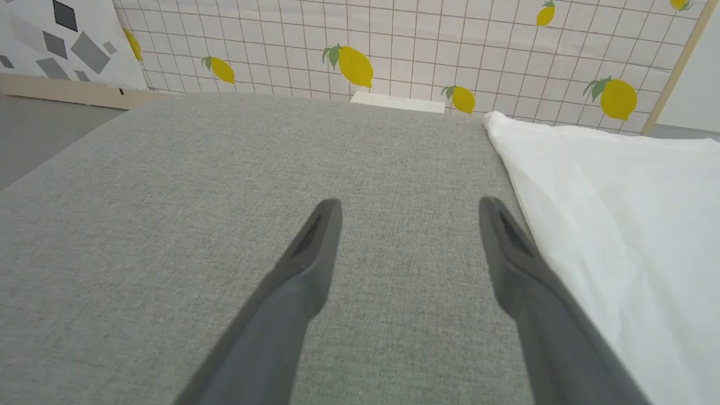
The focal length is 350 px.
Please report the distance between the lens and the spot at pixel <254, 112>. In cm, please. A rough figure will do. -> I'd say 32 centimeters.
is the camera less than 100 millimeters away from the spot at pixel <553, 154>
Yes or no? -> No.
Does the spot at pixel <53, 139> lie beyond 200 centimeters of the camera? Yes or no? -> No.
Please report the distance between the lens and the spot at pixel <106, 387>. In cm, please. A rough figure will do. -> Looks like 15 centimeters.
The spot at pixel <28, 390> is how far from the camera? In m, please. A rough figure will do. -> Close to 0.15 meters.
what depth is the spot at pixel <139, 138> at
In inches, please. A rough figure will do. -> I'd say 12 inches.
